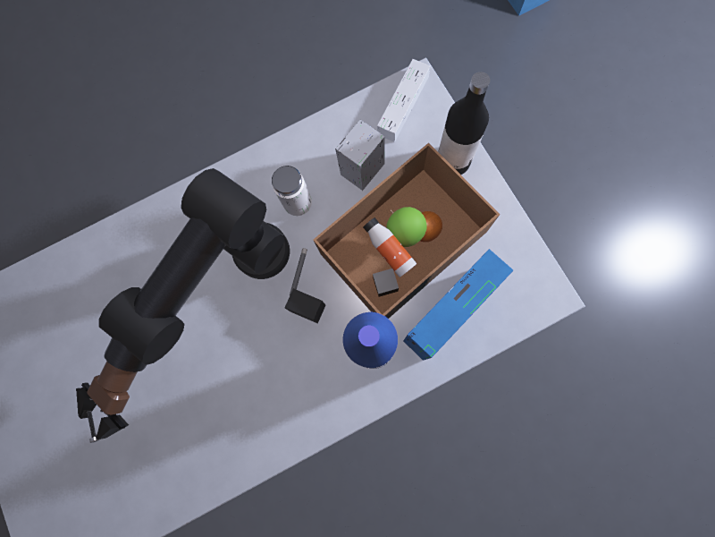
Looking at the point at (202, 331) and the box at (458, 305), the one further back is the point at (202, 331).
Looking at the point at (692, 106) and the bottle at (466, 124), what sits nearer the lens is the bottle at (466, 124).
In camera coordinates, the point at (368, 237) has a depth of 104.0 centimetres.
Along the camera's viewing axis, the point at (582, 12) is 193.1 centimetres out.
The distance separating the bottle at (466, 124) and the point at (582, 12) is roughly 149.3 centimetres.
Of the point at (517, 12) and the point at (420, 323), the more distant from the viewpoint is the point at (517, 12).
